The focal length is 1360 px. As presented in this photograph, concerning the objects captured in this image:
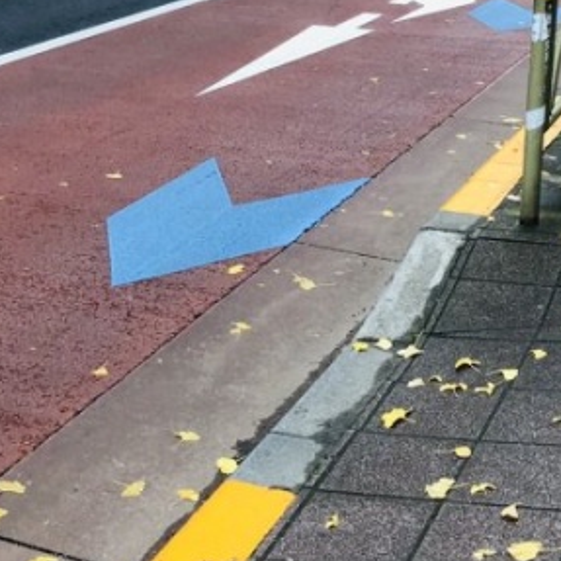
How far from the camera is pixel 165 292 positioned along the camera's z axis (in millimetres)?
5221

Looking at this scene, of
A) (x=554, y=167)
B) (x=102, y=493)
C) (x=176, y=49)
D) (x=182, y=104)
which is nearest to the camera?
(x=102, y=493)

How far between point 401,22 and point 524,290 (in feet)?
19.8

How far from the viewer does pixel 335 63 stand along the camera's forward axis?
9.08m

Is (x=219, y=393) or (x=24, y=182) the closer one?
(x=219, y=393)

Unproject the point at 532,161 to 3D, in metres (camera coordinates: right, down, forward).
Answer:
(1.02, -0.48, 5.43)

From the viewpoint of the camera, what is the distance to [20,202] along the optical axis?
245 inches

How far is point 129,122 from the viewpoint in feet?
24.9

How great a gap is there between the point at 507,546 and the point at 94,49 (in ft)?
22.3

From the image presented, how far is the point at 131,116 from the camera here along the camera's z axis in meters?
7.71

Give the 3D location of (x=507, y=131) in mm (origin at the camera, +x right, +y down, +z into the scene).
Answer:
(1225, -799, 7260)

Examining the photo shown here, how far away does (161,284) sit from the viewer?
5.30 meters

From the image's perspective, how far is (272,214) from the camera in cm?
605

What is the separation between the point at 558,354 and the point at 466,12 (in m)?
7.11

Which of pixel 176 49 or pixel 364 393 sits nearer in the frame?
pixel 364 393

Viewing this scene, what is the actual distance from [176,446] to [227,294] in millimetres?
1219

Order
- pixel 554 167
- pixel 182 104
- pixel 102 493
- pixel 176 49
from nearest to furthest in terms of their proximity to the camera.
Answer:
pixel 102 493
pixel 554 167
pixel 182 104
pixel 176 49

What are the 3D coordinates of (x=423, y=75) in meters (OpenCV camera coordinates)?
(0.93, -1.34, 8.77)

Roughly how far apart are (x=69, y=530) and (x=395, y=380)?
47.2 inches

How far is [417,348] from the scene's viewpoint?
4.53m

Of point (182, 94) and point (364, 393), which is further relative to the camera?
point (182, 94)

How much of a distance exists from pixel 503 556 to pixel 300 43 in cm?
684

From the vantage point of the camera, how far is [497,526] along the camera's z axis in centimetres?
345
